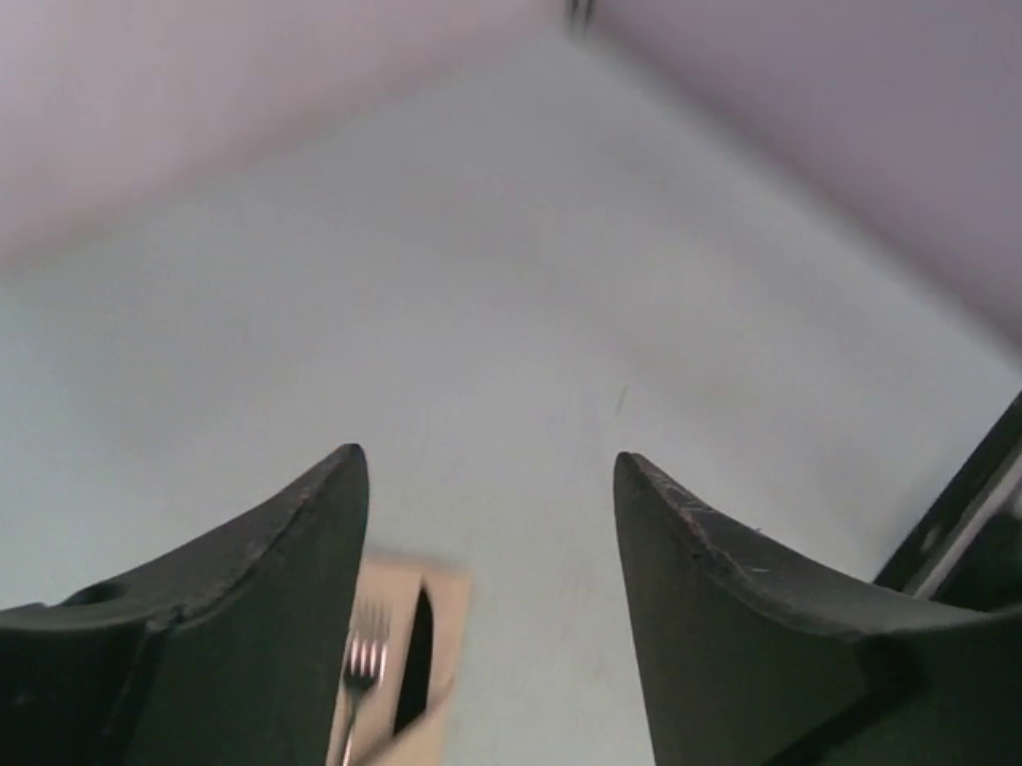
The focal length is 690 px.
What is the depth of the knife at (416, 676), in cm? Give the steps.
Real span ≈ 8.2 cm
Edge pixels: (408, 724), (431, 602)
Span in pixels = √((431 − 408)² + (724 − 602)²) = 124 px
Depth = focal length × real span ÷ span in pixels = 690 × 8.2 ÷ 124 = 45.6 cm
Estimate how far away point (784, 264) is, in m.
0.747
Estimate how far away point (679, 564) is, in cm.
9.4
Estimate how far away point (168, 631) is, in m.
0.060
